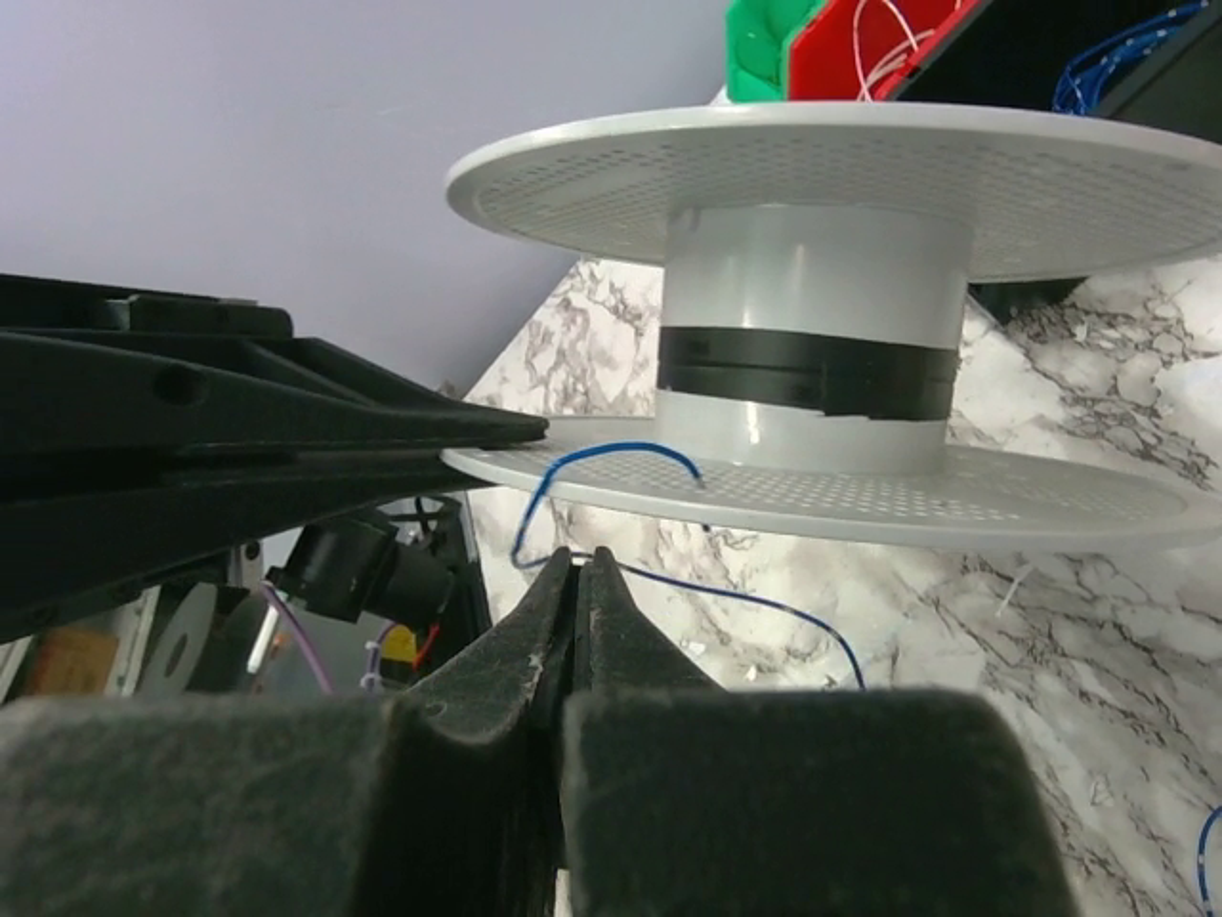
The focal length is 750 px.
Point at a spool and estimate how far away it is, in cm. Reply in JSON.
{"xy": [821, 234], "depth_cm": 16.0}
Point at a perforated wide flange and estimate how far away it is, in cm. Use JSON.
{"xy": [995, 501], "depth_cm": 14.2}
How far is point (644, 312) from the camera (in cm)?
61.0
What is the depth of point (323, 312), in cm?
75.7
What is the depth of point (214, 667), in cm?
89.2
